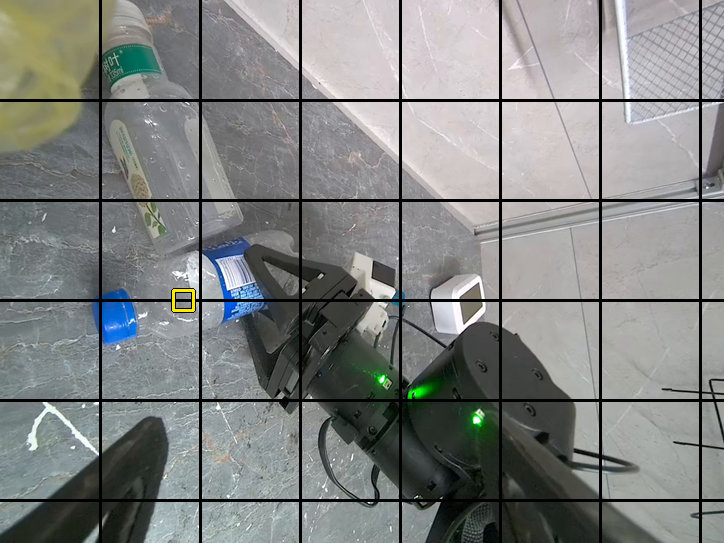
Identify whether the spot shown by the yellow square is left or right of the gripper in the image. In this image, the spot shown by the yellow square sits on the gripper's left.
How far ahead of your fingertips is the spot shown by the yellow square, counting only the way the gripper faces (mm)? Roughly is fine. The forward distance from the fingertips along the gripper's pointing direction to the spot shown by the yellow square is 128 mm.
